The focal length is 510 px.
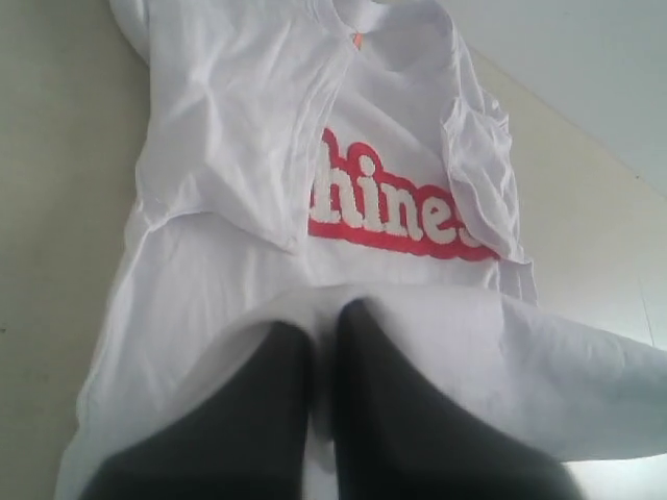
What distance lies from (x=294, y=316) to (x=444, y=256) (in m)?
0.335

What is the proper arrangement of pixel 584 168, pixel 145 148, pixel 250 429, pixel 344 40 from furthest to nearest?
pixel 584 168 → pixel 344 40 → pixel 145 148 → pixel 250 429

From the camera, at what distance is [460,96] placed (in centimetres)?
47.4

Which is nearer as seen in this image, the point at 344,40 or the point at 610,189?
the point at 344,40

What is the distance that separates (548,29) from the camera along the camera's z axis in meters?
0.557

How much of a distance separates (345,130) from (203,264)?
0.165 metres

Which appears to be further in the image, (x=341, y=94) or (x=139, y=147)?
(x=341, y=94)

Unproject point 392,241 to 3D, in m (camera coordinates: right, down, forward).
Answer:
(0.047, 0.011, 0.393)

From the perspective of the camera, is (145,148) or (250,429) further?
(145,148)

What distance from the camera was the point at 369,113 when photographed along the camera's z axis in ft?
1.346

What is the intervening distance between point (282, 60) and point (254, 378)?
29.5 cm

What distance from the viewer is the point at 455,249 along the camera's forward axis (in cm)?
43.5

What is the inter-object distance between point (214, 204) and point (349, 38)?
0.616ft

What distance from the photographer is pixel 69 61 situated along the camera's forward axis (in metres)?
0.272

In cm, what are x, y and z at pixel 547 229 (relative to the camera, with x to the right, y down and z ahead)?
(24.9, 0.3, 59.4)

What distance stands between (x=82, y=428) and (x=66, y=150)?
0.133 metres

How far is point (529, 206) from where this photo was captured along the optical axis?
1.897ft

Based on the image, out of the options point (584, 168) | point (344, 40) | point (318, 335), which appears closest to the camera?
point (318, 335)

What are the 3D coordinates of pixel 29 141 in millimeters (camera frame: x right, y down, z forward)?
(-145, -41, 250)

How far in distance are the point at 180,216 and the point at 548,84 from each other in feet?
1.758

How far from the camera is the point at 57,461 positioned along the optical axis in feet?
0.728

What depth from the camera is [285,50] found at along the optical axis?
0.343m

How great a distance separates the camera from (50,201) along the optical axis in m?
0.248
